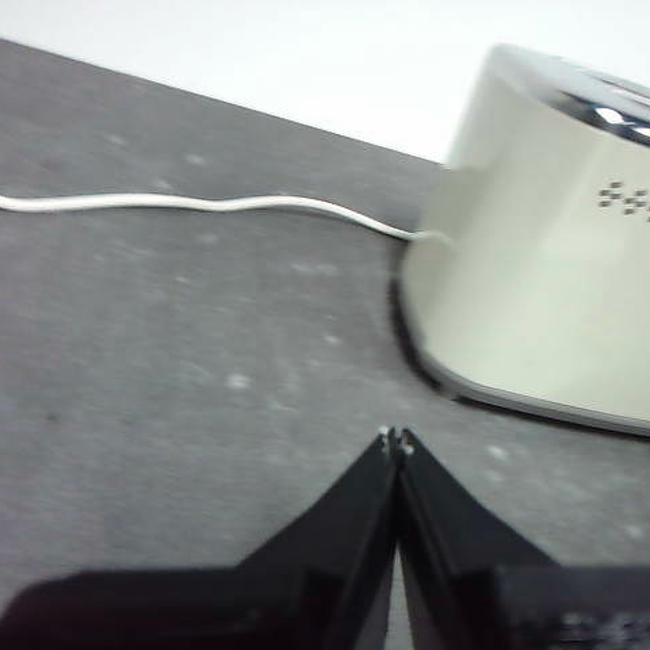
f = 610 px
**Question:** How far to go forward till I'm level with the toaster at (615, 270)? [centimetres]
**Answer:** 18.3 centimetres.

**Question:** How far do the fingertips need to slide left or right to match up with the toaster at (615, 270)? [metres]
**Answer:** Right: 0.110 metres.

